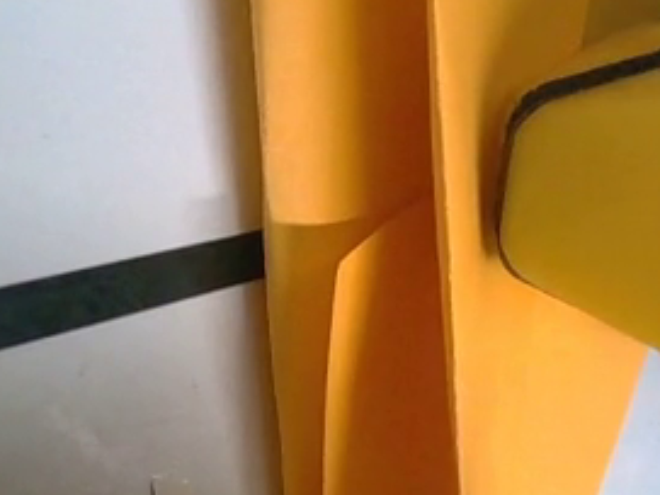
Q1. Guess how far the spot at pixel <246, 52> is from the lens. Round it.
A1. The depth is 8 cm.

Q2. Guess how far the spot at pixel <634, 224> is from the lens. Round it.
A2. The depth is 8 cm.

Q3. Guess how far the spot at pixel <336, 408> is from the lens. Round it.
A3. The depth is 8 cm.

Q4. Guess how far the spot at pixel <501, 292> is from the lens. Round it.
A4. The depth is 9 cm.

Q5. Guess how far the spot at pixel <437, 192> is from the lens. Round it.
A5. The depth is 8 cm.

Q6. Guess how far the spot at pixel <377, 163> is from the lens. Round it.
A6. The depth is 8 cm.

